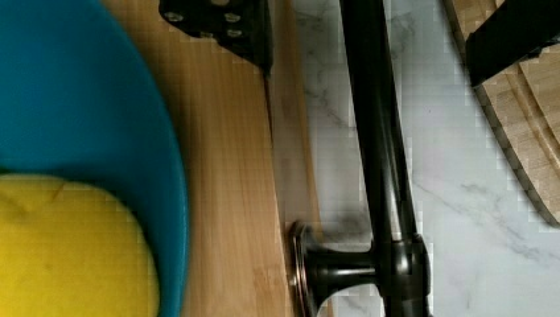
Question: Find the marble counter and give the pixel. It may not be in the frame, in which case answer not visible.
Answer: (462, 198)

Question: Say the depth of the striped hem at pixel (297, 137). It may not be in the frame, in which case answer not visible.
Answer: not visible

Question: How far does pixel (71, 208) lie from the point of view of this shot?
Answer: Roughly 12.5 centimeters.

Question: Say which is nearer to the lens: pixel (415, 90) or the long black bar handle at pixel (379, 139). It may not be in the frame, in which case answer not visible.
Answer: The long black bar handle at pixel (379, 139).

